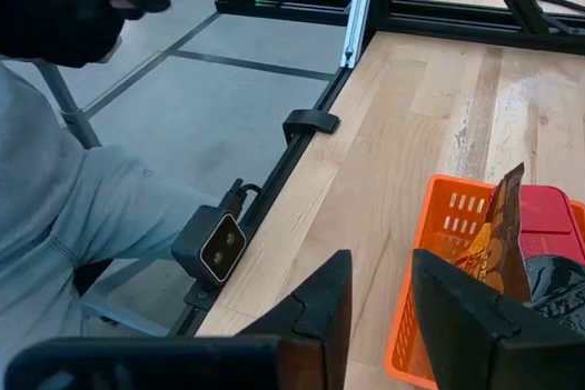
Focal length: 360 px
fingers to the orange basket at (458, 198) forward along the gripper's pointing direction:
6.3 in
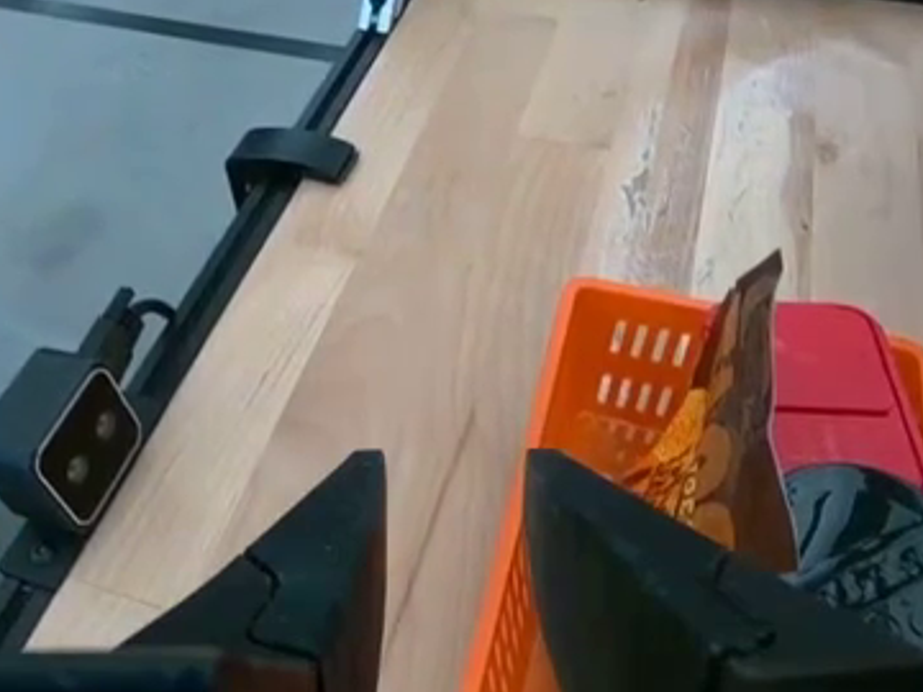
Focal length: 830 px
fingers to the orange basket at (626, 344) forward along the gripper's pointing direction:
6.4 in
